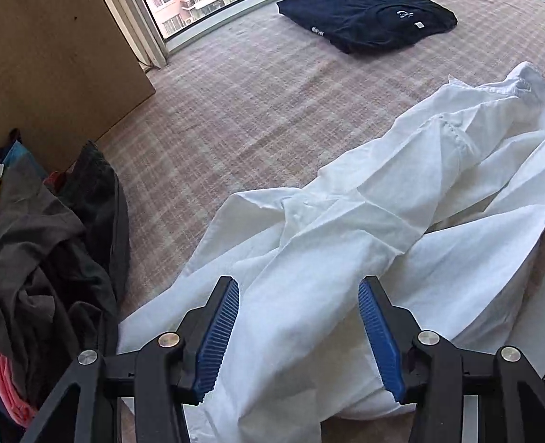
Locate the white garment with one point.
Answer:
(398, 226)

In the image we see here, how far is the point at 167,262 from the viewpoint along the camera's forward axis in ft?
1.059

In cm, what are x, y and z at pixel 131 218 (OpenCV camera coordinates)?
(-19.1, -0.2, 36.1)

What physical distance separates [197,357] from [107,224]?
0.297 m

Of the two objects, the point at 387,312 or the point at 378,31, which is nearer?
the point at 387,312

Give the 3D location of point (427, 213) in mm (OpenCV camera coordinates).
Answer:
(121, -5, 205)

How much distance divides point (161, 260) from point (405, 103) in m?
0.376

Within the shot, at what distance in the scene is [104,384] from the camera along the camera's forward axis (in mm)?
62

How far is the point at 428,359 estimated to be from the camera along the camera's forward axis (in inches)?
2.51

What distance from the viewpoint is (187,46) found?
20.93 inches

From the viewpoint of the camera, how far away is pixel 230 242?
285 mm

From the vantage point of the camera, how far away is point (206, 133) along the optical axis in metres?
0.397

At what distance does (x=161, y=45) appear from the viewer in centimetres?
50.3

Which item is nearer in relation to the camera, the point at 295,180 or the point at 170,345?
the point at 170,345

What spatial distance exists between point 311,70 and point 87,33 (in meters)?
0.387

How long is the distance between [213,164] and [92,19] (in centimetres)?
33.9

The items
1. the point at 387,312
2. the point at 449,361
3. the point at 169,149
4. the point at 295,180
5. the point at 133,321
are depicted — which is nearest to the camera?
the point at 449,361

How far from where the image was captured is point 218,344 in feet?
0.294
